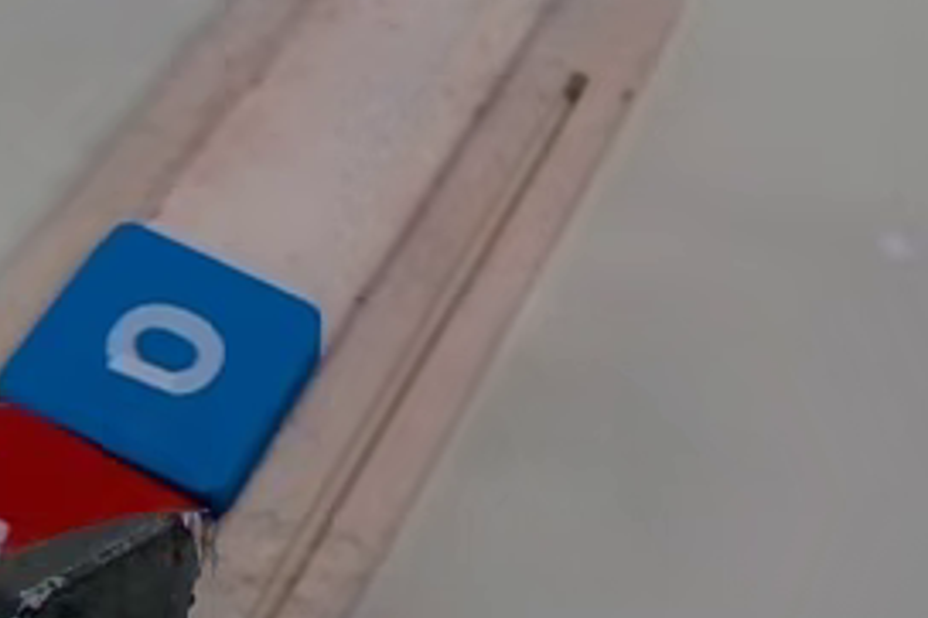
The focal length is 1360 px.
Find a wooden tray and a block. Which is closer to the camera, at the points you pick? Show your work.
Wooden tray: pixel (383, 134), depth ≈ 19.2 cm
Block: pixel (172, 356), depth ≈ 16.6 cm
Compare the depths: 16.6 < 19.2
Closer to the camera: block
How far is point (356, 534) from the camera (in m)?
0.165
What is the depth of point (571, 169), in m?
0.198
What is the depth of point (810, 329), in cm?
19.6
